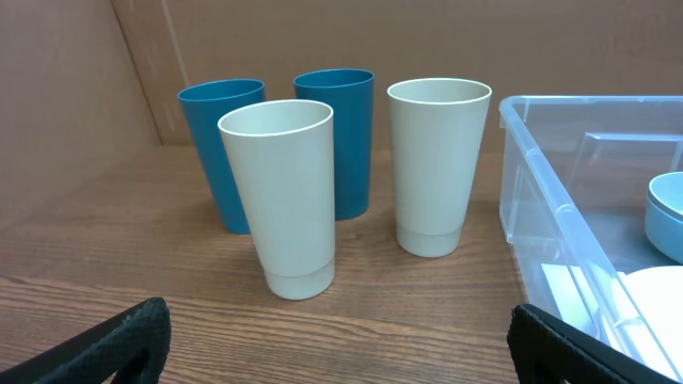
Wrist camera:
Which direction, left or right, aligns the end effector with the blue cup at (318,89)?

left

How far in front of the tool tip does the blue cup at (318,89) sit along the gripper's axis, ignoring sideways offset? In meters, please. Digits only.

0.287

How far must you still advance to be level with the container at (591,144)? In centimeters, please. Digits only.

29.1

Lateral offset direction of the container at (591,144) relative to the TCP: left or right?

right

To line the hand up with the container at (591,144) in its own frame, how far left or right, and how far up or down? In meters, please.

0.272 to the right / 0.045 down

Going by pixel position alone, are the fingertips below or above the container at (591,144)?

below

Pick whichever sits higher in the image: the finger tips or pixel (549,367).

the finger tips

